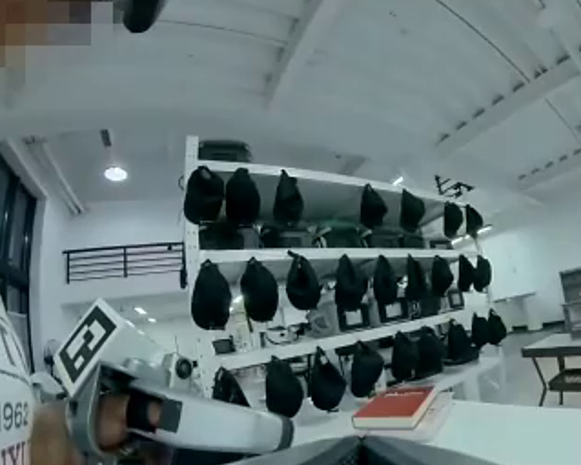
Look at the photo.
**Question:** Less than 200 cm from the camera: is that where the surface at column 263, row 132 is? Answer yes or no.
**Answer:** no

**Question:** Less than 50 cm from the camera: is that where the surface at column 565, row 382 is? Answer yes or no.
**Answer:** no

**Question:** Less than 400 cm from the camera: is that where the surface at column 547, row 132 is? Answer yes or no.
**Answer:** yes

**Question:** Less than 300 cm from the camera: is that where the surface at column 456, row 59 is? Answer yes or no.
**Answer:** yes

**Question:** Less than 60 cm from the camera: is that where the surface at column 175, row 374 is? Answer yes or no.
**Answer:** yes

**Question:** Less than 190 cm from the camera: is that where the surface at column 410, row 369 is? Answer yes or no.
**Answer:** yes

